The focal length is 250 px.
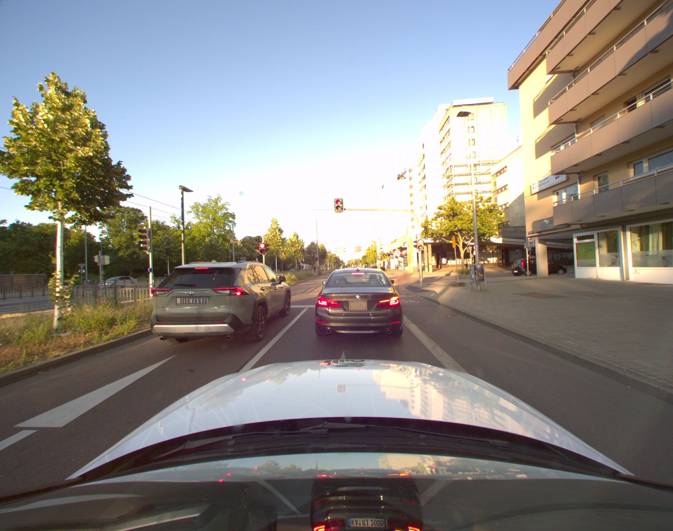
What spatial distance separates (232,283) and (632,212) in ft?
52.9

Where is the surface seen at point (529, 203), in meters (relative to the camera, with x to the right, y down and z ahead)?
(13.38, -4.27, 17.90)

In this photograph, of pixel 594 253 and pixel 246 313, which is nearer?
pixel 246 313

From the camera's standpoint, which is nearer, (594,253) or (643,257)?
(643,257)

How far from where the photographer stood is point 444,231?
3204cm

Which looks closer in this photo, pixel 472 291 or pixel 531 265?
pixel 472 291

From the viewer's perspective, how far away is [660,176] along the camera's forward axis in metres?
8.94

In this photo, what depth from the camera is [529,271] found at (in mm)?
20283

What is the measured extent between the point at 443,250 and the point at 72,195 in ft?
159

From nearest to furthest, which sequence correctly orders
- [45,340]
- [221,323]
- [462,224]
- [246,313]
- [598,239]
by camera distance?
[221,323] → [246,313] → [45,340] → [598,239] → [462,224]

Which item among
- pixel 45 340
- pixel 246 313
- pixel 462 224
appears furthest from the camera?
pixel 462 224

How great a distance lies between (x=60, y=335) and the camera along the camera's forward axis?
540 cm

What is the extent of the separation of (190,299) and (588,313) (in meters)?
8.82

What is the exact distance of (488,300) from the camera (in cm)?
892

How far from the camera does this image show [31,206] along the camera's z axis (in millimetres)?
6161

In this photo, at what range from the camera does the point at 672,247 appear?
10483 mm

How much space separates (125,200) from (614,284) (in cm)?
1822

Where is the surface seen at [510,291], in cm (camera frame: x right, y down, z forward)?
(730, 118, 1087)

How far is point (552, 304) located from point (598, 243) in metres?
9.57

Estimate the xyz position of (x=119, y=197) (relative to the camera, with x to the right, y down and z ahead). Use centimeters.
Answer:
(-605, -179, 687)

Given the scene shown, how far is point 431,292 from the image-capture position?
12.9m

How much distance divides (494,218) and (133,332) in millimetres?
34089

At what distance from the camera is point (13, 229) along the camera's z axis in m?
43.7
